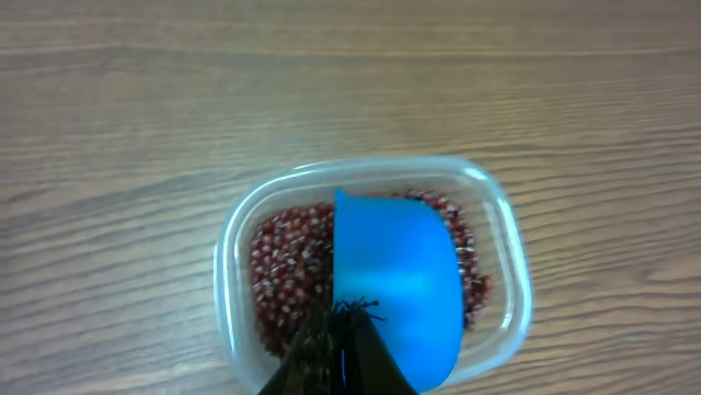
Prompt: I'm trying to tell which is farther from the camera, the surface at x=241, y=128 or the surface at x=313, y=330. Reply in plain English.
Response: From the camera's viewpoint, the farther of the surface at x=241, y=128 and the surface at x=313, y=330 is the surface at x=241, y=128.

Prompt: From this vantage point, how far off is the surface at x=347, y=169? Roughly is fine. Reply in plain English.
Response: By my estimate, the surface at x=347, y=169 is 19 centimetres from the camera.

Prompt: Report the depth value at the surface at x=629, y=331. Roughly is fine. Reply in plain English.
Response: The estimated depth of the surface at x=629, y=331 from the camera is 27 centimetres.

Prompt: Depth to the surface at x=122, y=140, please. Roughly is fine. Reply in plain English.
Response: The camera is separated from the surface at x=122, y=140 by 24 centimetres.

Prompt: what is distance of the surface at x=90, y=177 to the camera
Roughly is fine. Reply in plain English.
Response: The range from the camera to the surface at x=90, y=177 is 23 centimetres.

